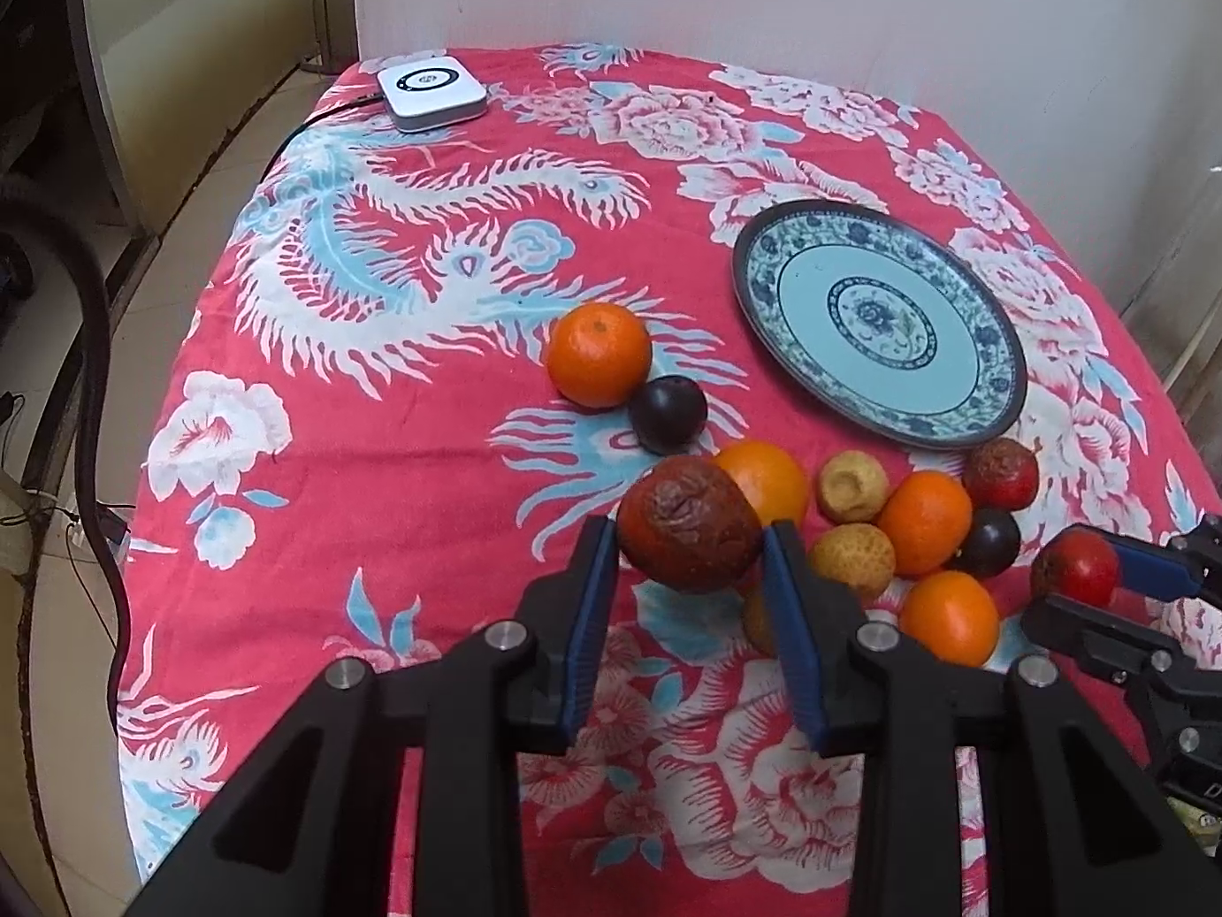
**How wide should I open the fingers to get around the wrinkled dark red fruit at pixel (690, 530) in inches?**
1.1

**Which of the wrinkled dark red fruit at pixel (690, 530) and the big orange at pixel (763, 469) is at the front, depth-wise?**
wrinkled dark red fruit

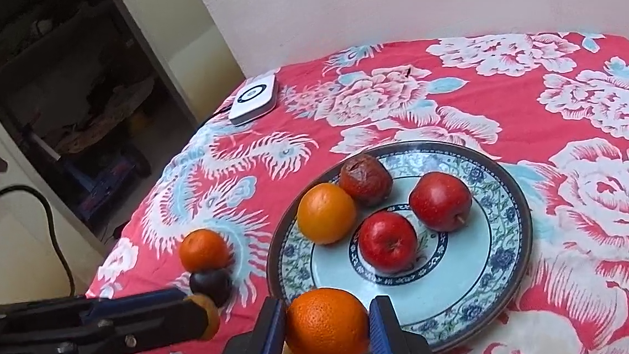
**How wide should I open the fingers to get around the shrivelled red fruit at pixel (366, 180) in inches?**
1.3

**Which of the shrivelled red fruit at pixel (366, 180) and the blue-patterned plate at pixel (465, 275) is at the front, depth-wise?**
blue-patterned plate

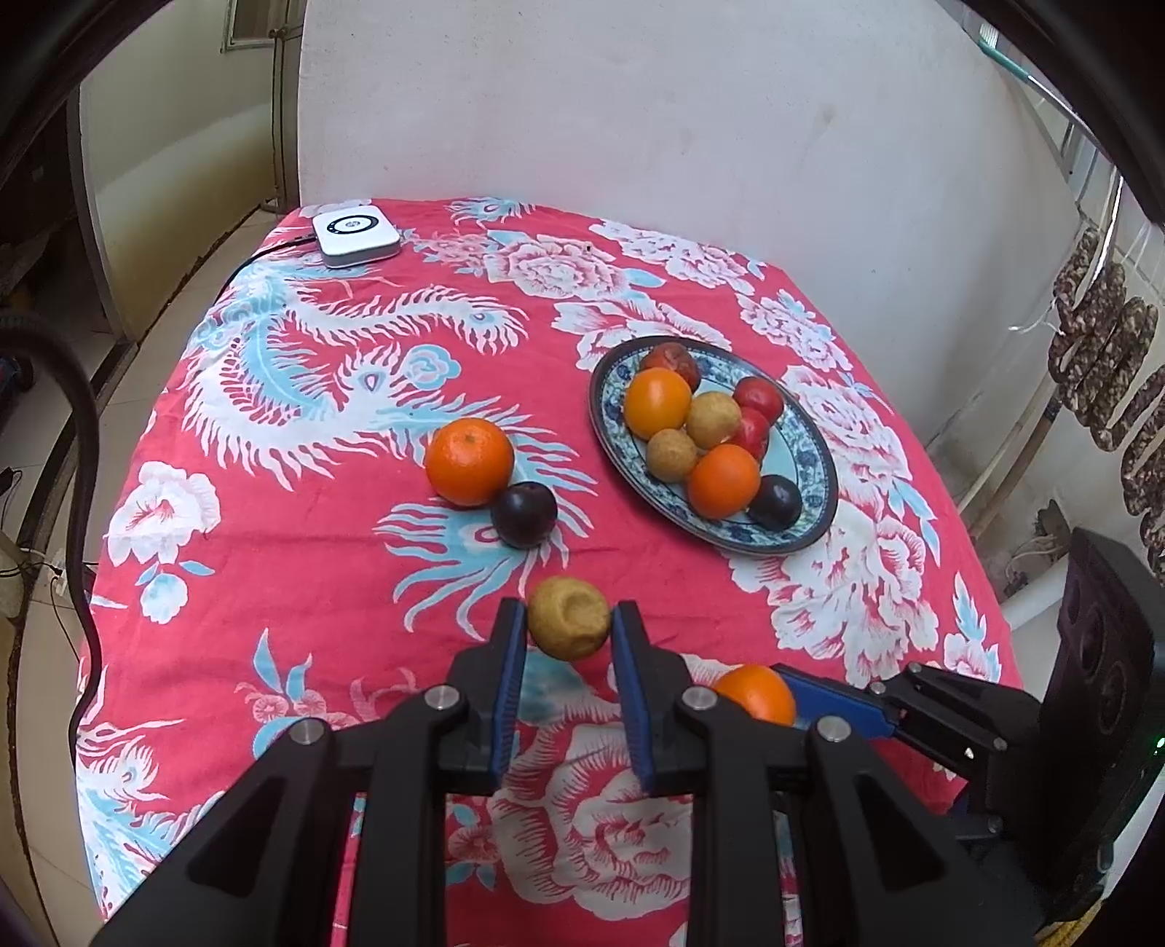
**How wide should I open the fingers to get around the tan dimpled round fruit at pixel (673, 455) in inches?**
0.9

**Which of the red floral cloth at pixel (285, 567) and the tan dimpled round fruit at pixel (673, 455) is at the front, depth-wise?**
red floral cloth

